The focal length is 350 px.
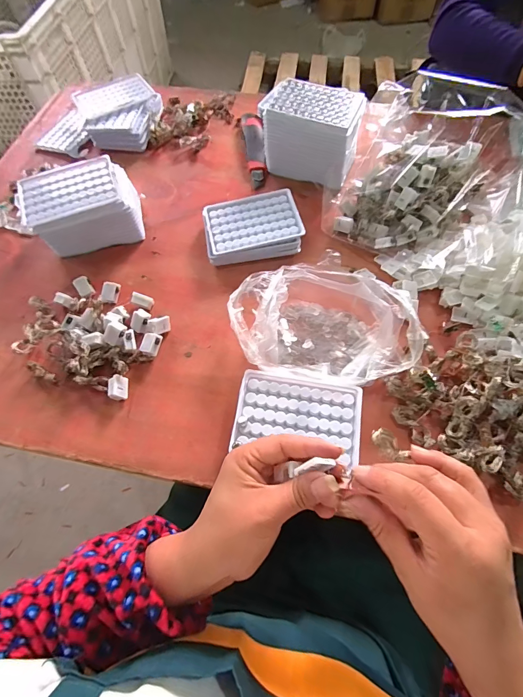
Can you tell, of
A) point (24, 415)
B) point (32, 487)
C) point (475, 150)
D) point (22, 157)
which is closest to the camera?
point (24, 415)

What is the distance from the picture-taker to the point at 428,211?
0.497 metres

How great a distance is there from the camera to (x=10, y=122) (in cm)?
100.0

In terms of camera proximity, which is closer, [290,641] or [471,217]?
[290,641]

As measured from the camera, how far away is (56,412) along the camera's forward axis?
0.410 m

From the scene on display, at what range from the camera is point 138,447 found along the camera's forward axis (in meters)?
0.391

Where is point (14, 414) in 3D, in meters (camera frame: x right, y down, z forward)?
(-0.289, 0.078, 0.412)

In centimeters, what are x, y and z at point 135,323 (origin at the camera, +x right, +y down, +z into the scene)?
(-16.0, -3.1, 44.7)

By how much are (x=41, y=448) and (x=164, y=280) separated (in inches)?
10.10

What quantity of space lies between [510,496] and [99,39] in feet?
4.953

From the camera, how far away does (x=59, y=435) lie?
0.403 metres

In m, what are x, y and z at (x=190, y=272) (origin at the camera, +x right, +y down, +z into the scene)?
(-0.102, -0.109, 0.504)

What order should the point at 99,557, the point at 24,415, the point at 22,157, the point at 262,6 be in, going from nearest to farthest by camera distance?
the point at 99,557 → the point at 24,415 → the point at 22,157 → the point at 262,6

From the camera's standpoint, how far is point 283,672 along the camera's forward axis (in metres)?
0.257

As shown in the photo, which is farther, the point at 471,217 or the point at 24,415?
the point at 471,217

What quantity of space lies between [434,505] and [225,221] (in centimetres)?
43.6

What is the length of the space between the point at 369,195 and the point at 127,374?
16.18 inches

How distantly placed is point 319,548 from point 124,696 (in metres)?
0.275

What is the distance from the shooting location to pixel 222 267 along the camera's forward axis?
506 mm

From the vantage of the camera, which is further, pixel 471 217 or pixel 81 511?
pixel 81 511

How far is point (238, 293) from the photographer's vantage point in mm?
432

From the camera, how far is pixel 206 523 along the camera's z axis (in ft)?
0.838

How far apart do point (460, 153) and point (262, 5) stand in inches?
90.53
